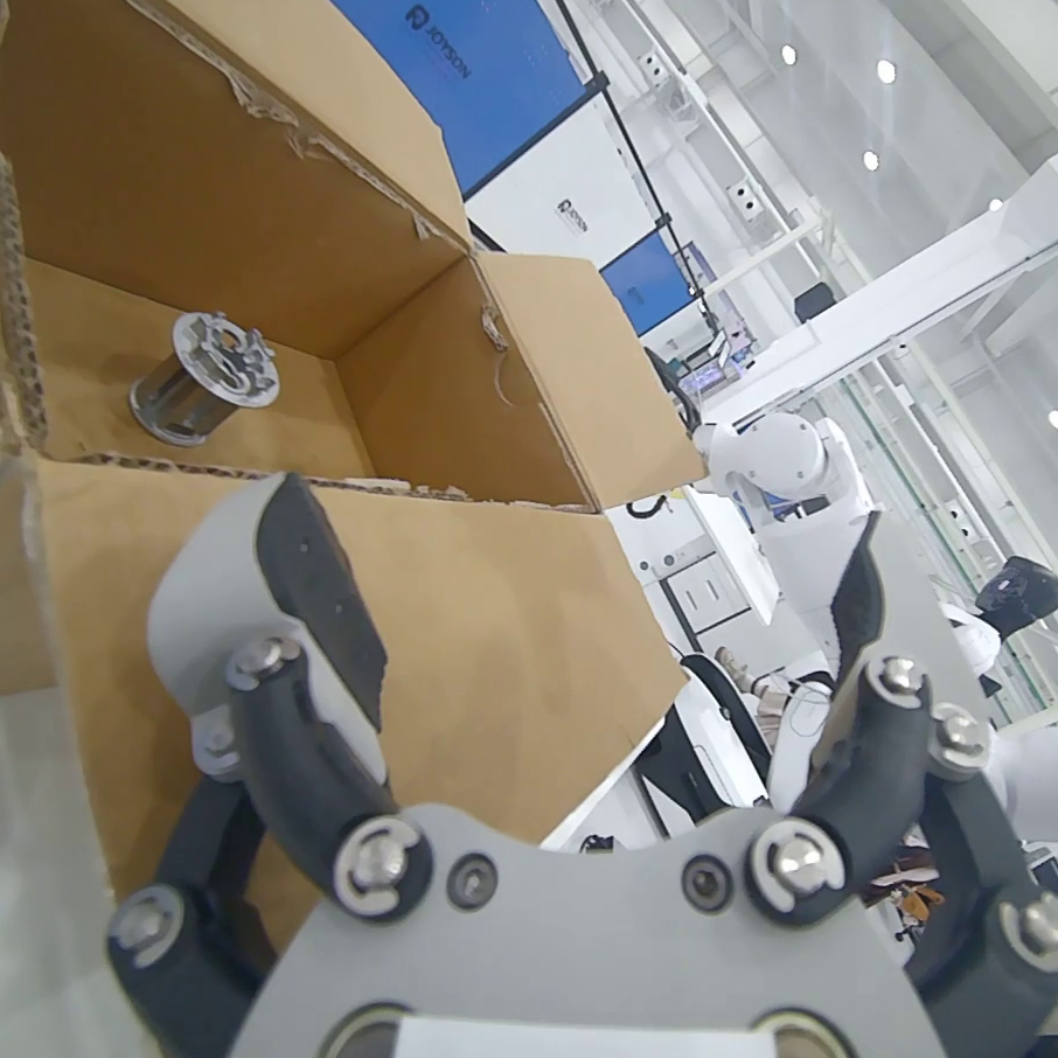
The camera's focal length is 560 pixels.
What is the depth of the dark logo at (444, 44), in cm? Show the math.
Physical span ~ 33.8 cm
Opposite edges: (410, 9), (470, 71)
Span in pixels = sqrt((470 - 410)**2 + (71 - 9)**2) = 86 px
Distance from the camera = focal length * physical span / span in pixels = 560 * 33.8 / 86 = 220.1 cm
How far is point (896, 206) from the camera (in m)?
5.36
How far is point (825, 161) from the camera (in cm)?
564.0
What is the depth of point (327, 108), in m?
0.30
